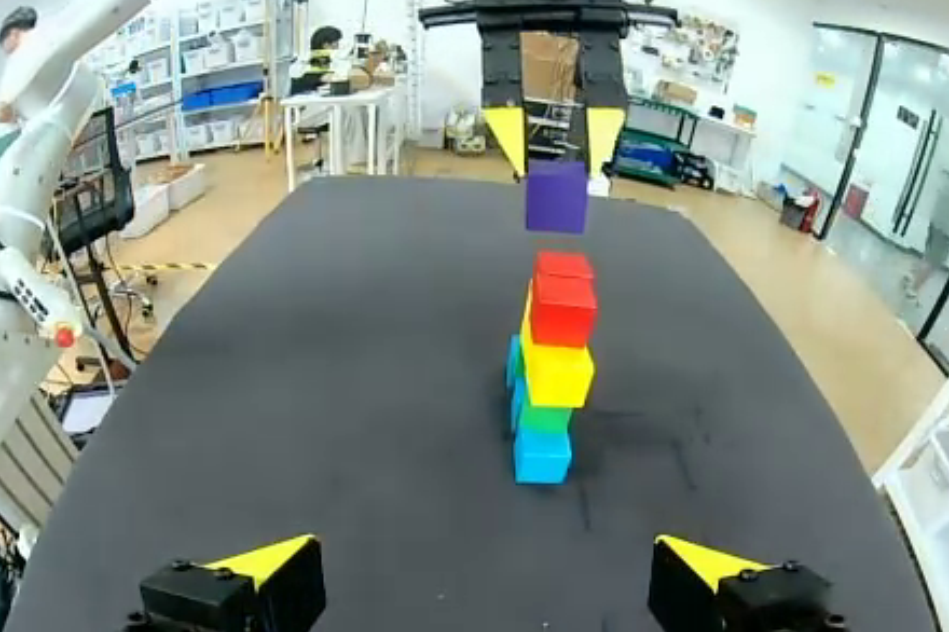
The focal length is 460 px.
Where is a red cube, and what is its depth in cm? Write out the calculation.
Pixel: (564, 311)
Edge pixels: (559, 346), (566, 278)
Apparent size = sqrt((566 - 559)^2 + (346 - 278)^2) = 68 px
Actual size: about 3.9 cm
Distance = focal length * actual size / apparent size = 460 * 3.9 / 68 = 26.4 cm
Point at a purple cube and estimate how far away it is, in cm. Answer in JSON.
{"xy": [559, 199], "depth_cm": 20.9}
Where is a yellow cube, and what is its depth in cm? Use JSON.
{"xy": [559, 372], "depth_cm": 25.0}
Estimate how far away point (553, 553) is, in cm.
25.3
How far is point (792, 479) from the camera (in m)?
0.31
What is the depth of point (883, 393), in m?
1.70
